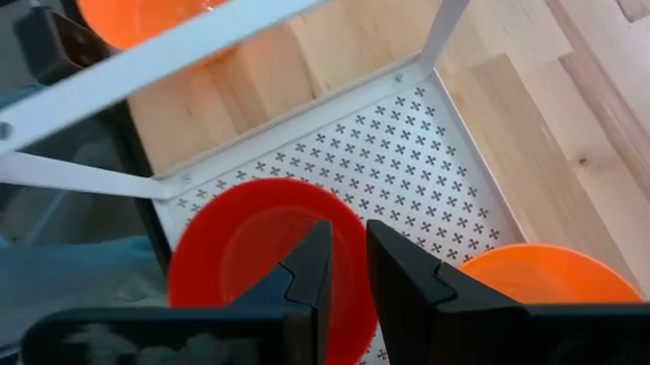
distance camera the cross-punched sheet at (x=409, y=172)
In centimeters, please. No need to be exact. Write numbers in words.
Twenty-four centimetres.
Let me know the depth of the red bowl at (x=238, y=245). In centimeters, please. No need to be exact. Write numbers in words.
Twenty centimetres.
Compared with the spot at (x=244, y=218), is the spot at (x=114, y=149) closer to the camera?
Nope.
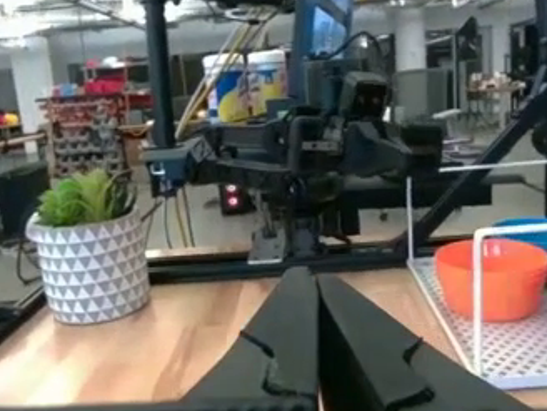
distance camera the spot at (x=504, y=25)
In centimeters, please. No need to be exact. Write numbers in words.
Three hundred eighty-six centimetres.
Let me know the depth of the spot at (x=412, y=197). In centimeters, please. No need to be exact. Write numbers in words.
Seventy-four centimetres.
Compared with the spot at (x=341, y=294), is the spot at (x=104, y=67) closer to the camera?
Nope.
